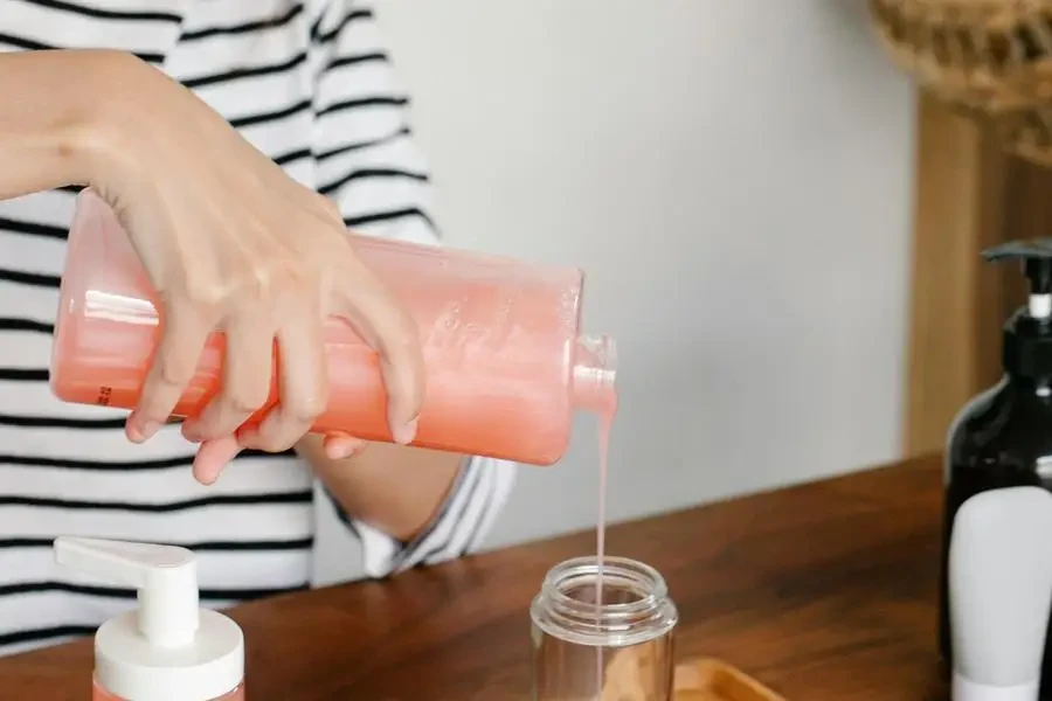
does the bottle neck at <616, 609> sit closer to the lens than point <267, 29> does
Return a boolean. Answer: true
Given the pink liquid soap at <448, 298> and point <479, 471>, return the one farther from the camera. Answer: Point <479, 471> is more distant.
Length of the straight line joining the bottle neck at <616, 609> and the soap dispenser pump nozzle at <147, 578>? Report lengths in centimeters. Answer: It's about 18.3 cm.
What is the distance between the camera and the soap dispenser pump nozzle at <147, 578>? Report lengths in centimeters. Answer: That's 66.3 cm.
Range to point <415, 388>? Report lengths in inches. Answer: About 27.9 in from the camera.
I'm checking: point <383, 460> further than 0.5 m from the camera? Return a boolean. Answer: true
